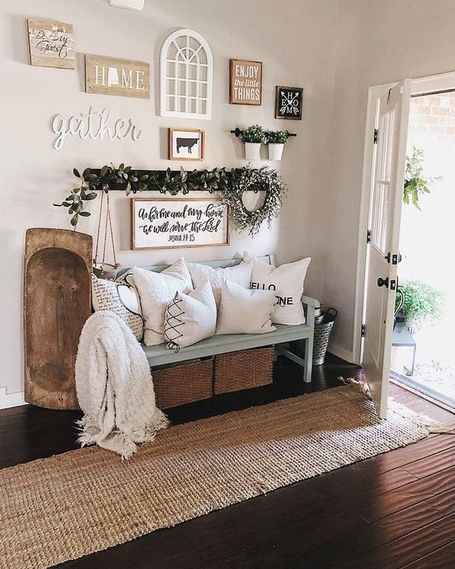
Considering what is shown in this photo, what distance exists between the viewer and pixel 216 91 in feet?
12.2

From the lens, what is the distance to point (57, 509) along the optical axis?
2.36 m

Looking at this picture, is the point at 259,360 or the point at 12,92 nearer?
the point at 12,92

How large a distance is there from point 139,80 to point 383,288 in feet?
6.48

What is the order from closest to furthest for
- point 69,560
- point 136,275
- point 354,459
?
point 69,560 < point 354,459 < point 136,275

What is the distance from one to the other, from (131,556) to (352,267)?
2.71 meters

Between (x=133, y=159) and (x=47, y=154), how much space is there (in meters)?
0.54

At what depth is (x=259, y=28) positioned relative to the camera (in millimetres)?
3793

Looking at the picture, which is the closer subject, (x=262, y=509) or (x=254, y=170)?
(x=262, y=509)

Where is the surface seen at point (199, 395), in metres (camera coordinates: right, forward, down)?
(-0.18, 3.46, 0.70)

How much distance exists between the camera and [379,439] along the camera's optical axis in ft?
9.97

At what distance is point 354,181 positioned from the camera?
13.4 ft

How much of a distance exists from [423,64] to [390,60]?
324 mm

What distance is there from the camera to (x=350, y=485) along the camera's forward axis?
2629 mm

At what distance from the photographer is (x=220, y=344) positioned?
340cm

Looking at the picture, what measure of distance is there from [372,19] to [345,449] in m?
2.89

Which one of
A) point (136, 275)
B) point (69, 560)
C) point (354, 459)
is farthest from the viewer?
point (136, 275)

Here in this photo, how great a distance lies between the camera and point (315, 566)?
2.09m

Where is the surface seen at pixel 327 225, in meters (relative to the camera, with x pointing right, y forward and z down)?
(0.80, 4.37, -0.48)

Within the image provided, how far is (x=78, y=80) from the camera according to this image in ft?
10.6

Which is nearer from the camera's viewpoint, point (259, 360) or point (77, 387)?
point (77, 387)

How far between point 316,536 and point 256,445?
0.72m

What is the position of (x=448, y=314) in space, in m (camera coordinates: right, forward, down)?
(2.00, 4.91, 0.27)
